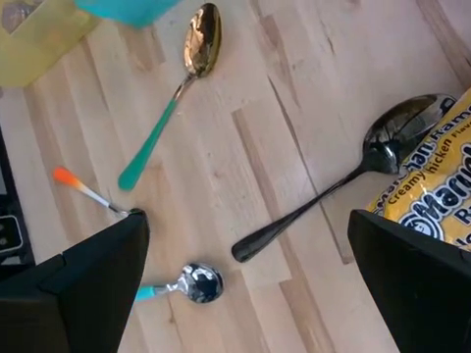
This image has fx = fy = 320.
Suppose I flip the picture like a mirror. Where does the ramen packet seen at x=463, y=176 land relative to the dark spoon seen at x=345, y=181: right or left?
Left.

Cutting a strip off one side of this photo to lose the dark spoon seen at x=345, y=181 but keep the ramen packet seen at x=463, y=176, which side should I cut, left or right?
Left.

